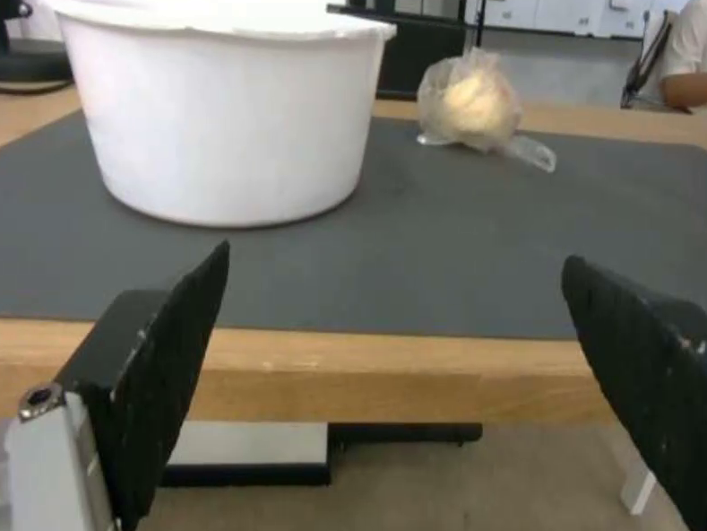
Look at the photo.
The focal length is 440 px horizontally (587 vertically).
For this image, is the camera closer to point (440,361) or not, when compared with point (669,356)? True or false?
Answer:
false
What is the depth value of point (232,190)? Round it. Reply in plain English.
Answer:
The camera sees point (232,190) at a depth of 11in.
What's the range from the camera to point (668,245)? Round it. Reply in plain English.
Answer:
The range from the camera to point (668,245) is 13in.
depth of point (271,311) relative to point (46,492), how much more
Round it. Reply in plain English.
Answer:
The offset in depth of point (271,311) relative to point (46,492) is 6in.
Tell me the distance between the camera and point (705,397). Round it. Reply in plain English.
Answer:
Point (705,397) sits 3in from the camera.
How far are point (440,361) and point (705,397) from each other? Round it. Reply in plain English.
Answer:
The Euclidean distance from point (440,361) to point (705,397) measures 6in.
